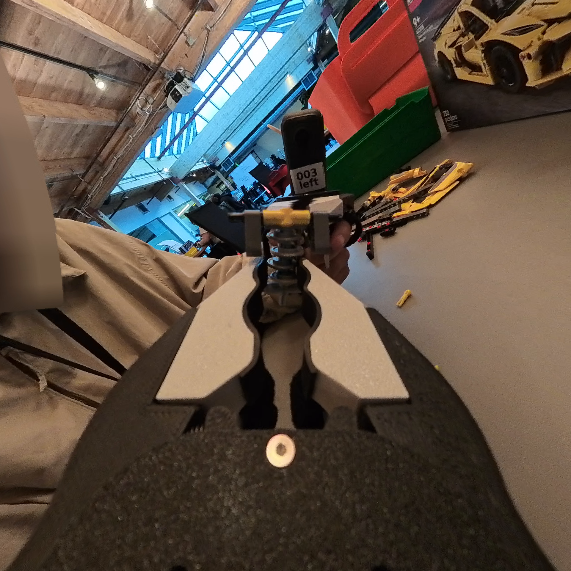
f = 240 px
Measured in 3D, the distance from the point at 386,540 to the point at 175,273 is 459 millimeters.
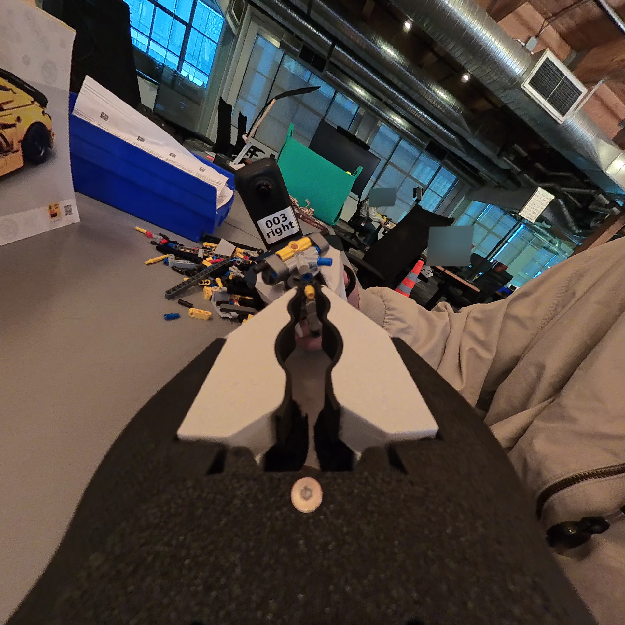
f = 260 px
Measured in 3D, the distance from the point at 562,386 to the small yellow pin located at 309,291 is 372 millimeters.
